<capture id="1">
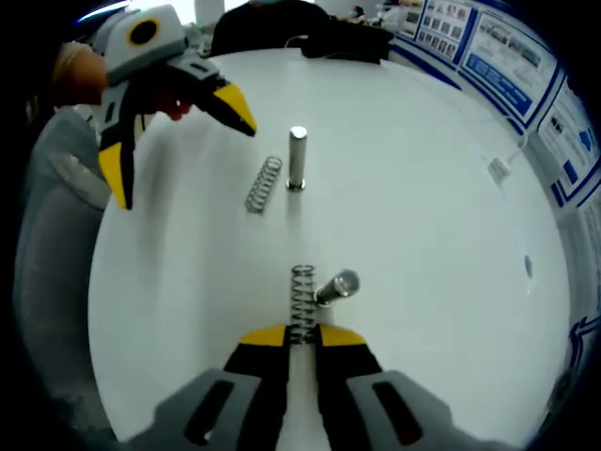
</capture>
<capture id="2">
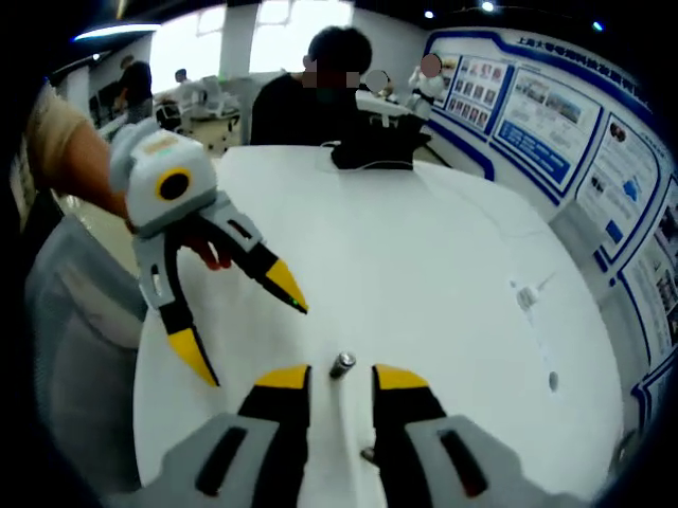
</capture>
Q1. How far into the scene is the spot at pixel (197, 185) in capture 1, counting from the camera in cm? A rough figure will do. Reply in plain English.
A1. The distance between the lens and the spot at pixel (197, 185) in capture 1 is 16 centimetres.

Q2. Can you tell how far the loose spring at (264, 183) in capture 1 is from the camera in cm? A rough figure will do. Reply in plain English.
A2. The loose spring at (264, 183) in capture 1 lies at roughly 17 centimetres from the camera.

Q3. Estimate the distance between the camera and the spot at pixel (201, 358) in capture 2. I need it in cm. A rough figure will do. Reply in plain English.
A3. Relative to the camera, the spot at pixel (201, 358) in capture 2 sits at a depth of 12 centimetres.

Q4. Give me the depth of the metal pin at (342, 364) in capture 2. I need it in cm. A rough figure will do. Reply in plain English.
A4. The metal pin at (342, 364) in capture 2 lies at roughly 16 centimetres from the camera.

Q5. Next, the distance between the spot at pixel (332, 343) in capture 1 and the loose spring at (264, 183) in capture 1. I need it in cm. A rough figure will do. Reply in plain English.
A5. The 3D distance between the spot at pixel (332, 343) in capture 1 and the loose spring at (264, 183) in capture 1 comes to 13 centimetres.

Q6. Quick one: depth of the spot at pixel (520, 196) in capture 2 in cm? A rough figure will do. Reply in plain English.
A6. The spot at pixel (520, 196) in capture 2 has a depth from the camera of 74 centimetres.

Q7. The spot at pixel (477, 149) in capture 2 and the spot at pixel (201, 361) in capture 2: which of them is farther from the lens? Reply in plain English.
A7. Measured from the camera, the farther of the spot at pixel (477, 149) in capture 2 and the spot at pixel (201, 361) in capture 2 is the spot at pixel (477, 149) in capture 2.

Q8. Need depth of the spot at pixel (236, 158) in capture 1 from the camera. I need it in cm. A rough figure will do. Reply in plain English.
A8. By my estimate, the spot at pixel (236, 158) in capture 1 is 18 centimetres from the camera.

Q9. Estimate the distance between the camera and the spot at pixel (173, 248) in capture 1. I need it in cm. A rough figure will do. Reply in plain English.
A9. Looking through the camera, the spot at pixel (173, 248) in capture 1 is about 14 centimetres away.

